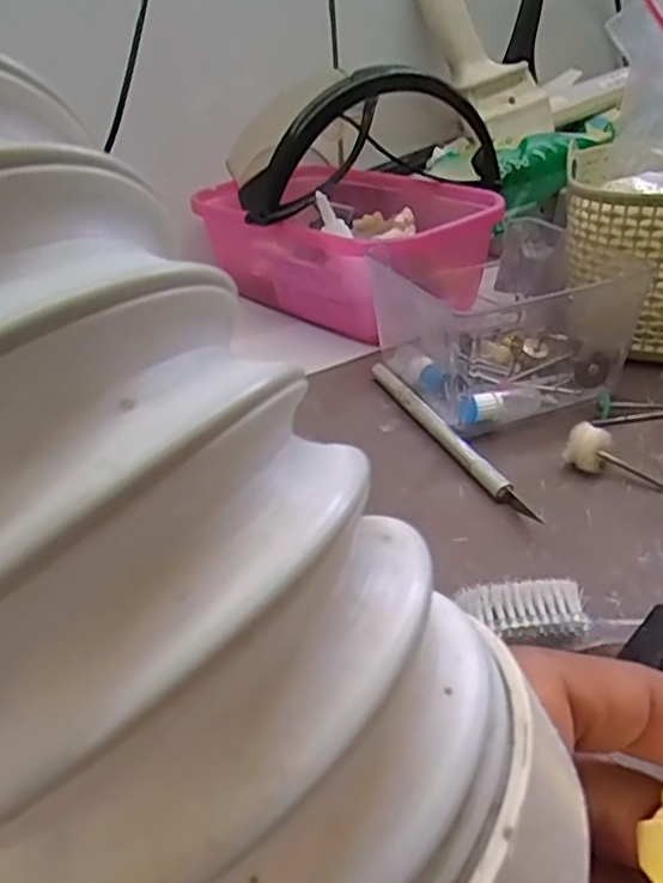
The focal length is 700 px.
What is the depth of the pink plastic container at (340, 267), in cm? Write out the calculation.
Edges: (192, 209), (489, 244)
Real size parallel to the image plane ≈ 19.0 cm
Apparent size = √((489 − 192)² + (244 − 209)²) = 299 px
Depth = focal length × real size ÷ apparent size = 700 × 19.0 ÷ 299 = 44.5 cm
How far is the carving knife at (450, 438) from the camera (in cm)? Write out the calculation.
Edges: (376, 363), (532, 520)
Real size parallel to the image plane ≈ 9.6 cm
Apparent size = √((532 − 376)² + (520 − 363)²) = 221 px
Depth = focal length × real size ÷ apparent size = 700 × 9.6 ÷ 221 = 30.4 cm
